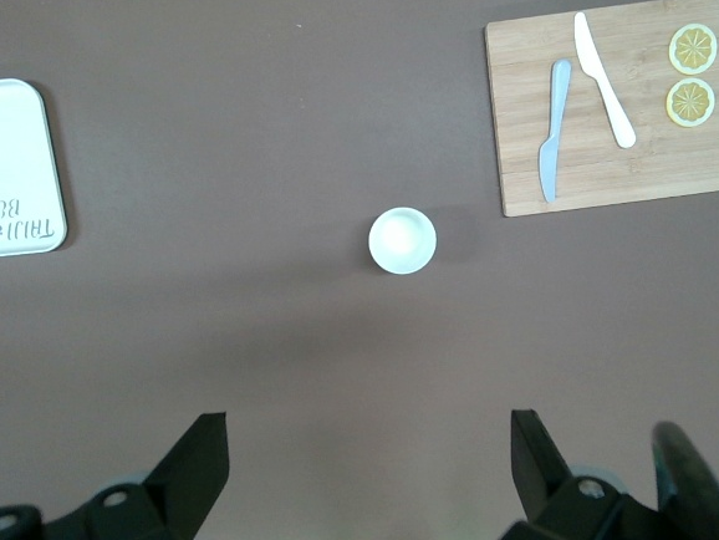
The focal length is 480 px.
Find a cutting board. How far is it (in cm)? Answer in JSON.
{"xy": [714, 154], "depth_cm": 60.6}
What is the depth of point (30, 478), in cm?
67.0
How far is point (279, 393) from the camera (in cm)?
65.6
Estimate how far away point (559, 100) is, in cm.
59.7
